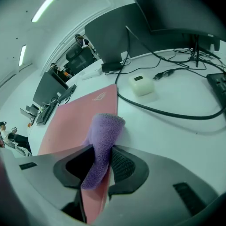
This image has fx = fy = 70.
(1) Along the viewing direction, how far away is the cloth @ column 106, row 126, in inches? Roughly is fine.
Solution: 4 in.
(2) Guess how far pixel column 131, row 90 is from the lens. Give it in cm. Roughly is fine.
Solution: 18 cm.
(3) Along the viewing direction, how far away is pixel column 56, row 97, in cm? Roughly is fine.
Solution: 54 cm.
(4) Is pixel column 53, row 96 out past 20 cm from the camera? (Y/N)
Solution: Y.
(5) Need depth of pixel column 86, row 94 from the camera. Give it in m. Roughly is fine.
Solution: 0.28 m.
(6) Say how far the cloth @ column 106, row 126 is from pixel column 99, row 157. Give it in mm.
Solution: 50 mm.
